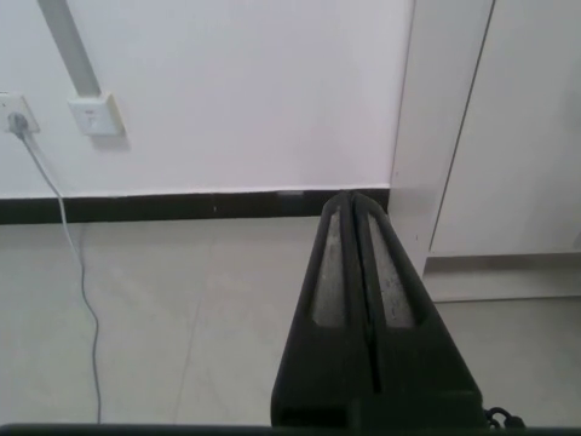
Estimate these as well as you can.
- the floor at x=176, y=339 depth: 63.6 centimeters
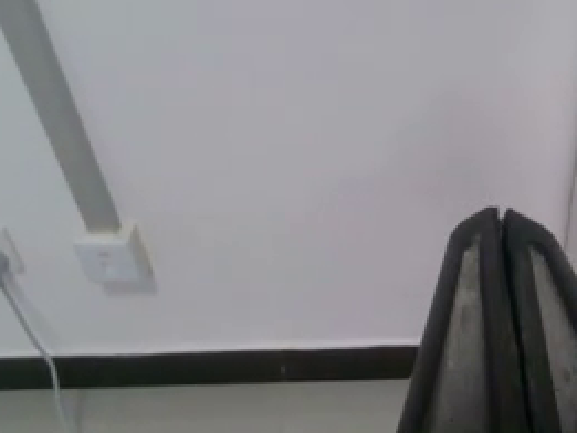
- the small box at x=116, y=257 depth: 82.9 centimeters
